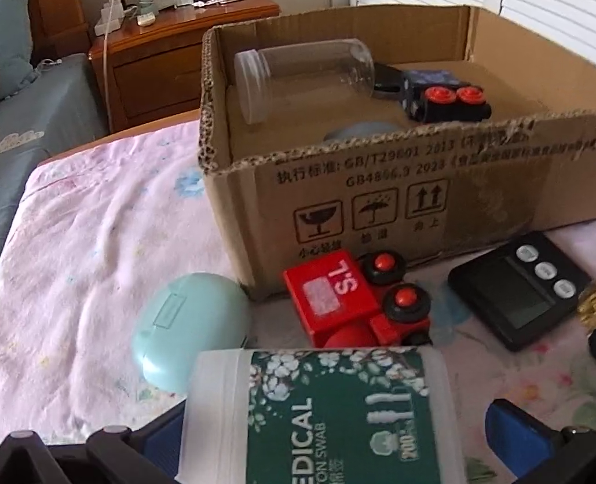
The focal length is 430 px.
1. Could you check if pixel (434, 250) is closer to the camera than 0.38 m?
yes
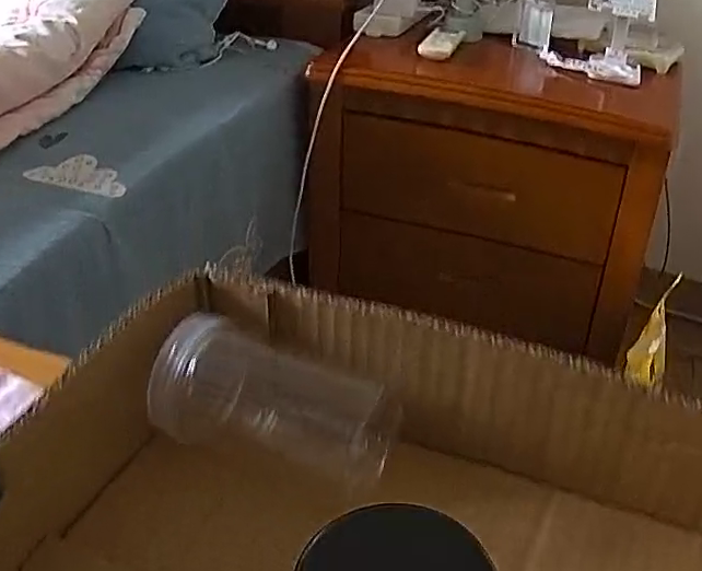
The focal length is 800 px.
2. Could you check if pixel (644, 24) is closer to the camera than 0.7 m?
no
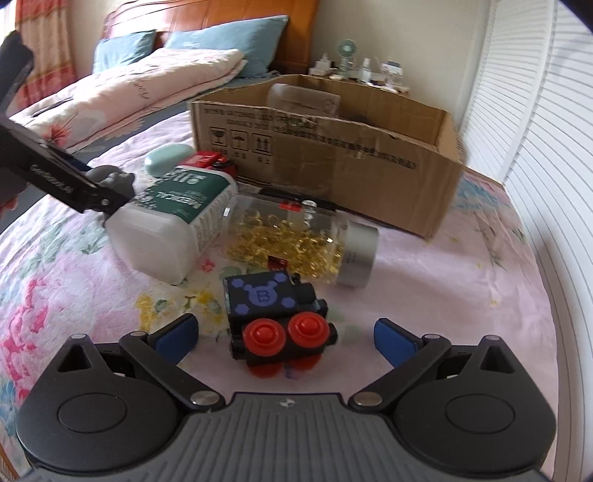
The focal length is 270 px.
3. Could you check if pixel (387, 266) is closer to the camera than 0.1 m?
no
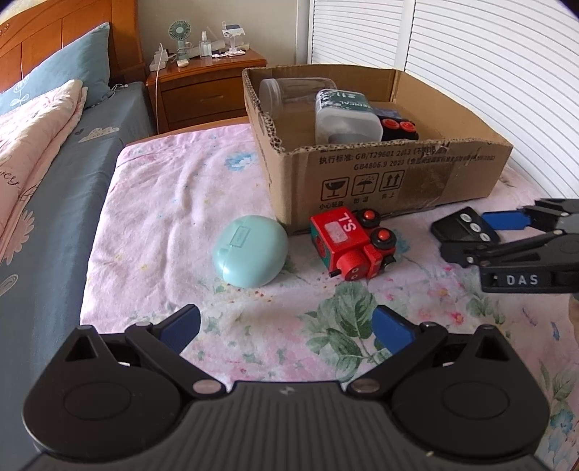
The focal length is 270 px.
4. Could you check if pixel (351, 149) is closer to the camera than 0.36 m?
yes
